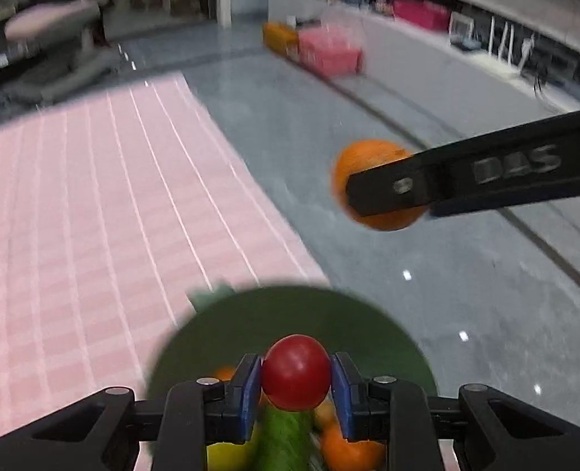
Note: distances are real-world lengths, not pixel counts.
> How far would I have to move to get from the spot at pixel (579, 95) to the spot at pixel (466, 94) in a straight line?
They're about 0.47 m apart.
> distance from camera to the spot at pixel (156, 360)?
The spot at pixel (156, 360) sits about 0.25 m away.
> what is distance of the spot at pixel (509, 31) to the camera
The depth is 1.34 m.
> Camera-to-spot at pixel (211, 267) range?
About 0.42 m.
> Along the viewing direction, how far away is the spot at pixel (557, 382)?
About 0.75 m from the camera.
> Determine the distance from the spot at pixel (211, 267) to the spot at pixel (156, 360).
Around 0.18 m.
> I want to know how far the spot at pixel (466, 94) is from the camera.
Approximately 1.43 m.
